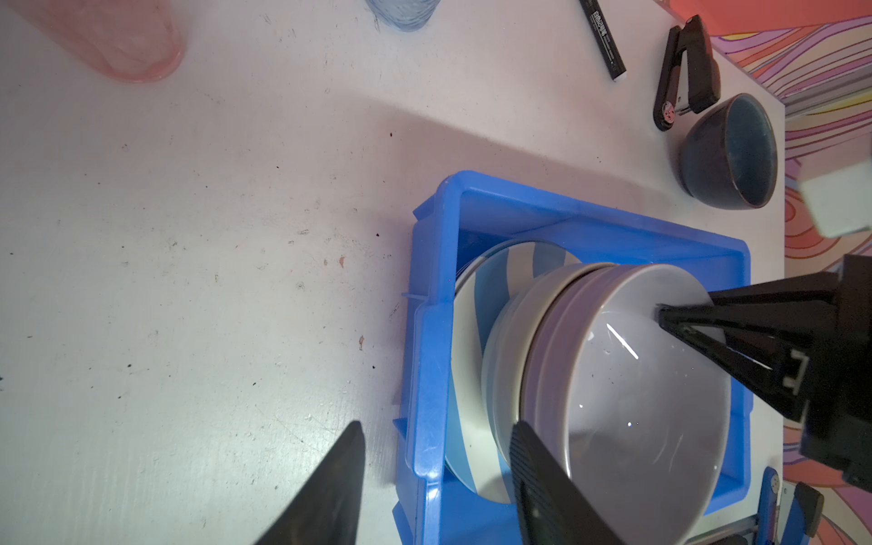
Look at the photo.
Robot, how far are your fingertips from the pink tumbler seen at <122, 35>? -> 29.4cm.
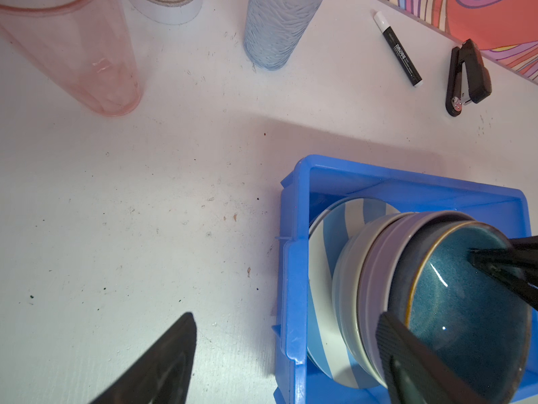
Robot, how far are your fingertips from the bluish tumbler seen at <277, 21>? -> 27.3cm.
